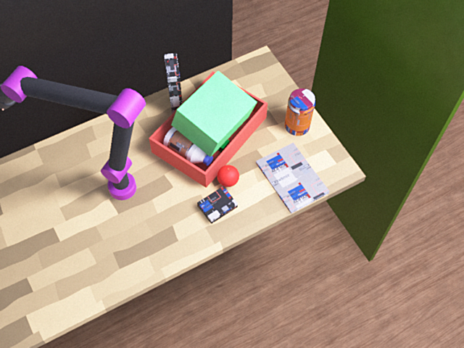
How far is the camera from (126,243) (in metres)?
1.648

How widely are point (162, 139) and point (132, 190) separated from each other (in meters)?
0.188

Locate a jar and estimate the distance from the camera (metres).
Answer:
(299, 112), 1.717 metres

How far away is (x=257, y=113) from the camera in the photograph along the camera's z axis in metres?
1.773

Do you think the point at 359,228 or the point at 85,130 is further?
the point at 359,228

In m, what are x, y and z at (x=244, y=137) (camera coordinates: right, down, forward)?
(0.037, -0.106, 1.782)

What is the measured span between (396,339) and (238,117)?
1294 millimetres

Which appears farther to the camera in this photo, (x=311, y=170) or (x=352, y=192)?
(x=352, y=192)

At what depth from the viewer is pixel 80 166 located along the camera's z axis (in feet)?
5.791

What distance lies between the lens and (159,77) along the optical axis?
225.7cm

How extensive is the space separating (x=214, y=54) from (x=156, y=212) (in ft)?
2.768

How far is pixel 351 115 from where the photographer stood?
2200 mm

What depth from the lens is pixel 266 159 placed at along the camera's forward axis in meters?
1.771

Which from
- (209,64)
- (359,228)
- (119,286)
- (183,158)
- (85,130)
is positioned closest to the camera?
(119,286)

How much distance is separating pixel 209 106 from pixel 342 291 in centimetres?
122.1

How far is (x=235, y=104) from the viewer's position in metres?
1.712

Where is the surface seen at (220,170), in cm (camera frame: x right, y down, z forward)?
(-3.1, -1.1, 170.7)

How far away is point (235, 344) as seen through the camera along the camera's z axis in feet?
8.020
